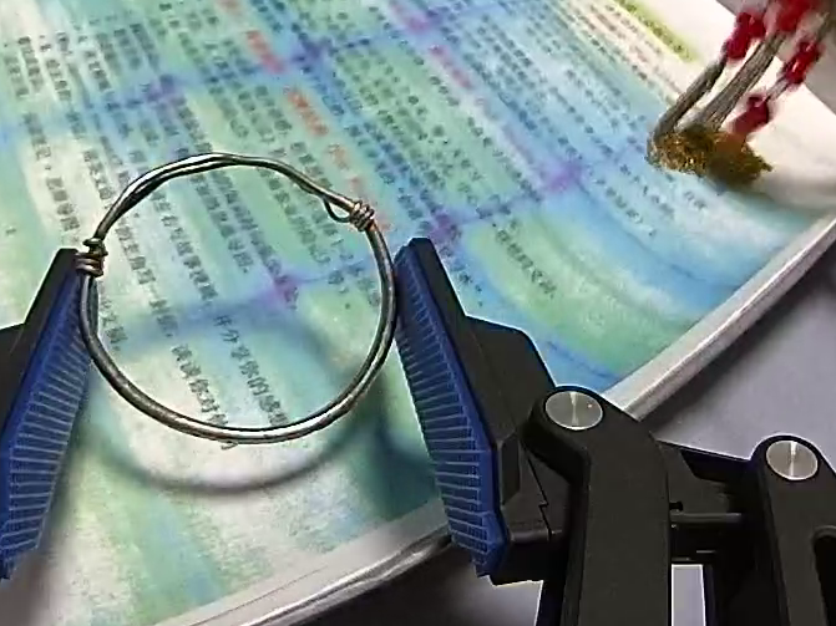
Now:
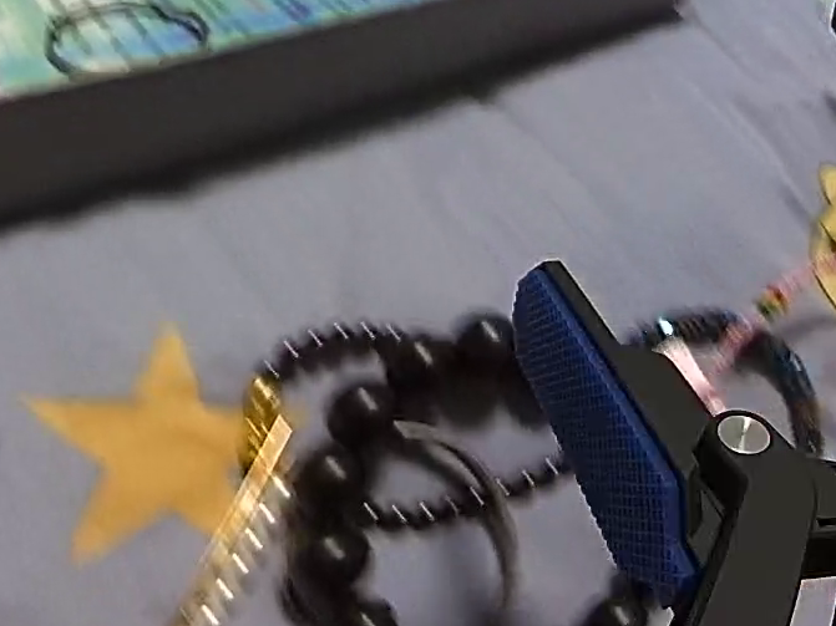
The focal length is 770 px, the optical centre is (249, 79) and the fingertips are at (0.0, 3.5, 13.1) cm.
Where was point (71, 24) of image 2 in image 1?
[90, 264]
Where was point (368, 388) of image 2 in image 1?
out of view
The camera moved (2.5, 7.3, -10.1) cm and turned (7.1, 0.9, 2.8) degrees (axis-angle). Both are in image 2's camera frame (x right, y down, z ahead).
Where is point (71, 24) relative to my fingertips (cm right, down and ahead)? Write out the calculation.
In image 1: (90, 264)
Lens distortion: small
Without the rotation = (90, 264) rotated by (-7.1, -0.9, -2.8) degrees = (83, 378)
Shift in y = 378 - 24 = 354 px
Pixels from centre = 378 - 79 = 299 px
Depth = (focal length × move down - pixels from centre × move ahead) / shift = (770 × 7.3 - 299 × (-10.1)) / 354 = (5621 - (-3019.9)) / 354 = 8640.9 / 354 = 24.4 cm
Right of the camera ≈ -5.8 cm
Down from the camera ≈ -1.8 cm
Offset = (right, down, depth) - fingertips = (-5.8, -1.8, 24.4) - (0.0, 3.5, 13.1) = (-5.8, -5.3, 11.3) cm
Would the fingertips close on that exact spot? no
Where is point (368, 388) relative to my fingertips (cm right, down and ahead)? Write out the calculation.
In image 1: out of view, so can't triangulate
Depth ≈ 13.2 cm
Right of the camera ≈ 2.2 cm
Down from the camera ≈ 5.7 cm
Offset = (right, down, depth) - fingertips = (2.2, 5.7, 13.2) - (0.0, 3.5, 13.1) = (2.2, 2.2, 0.1) cm
Would the fingertips close on that exact spot? no
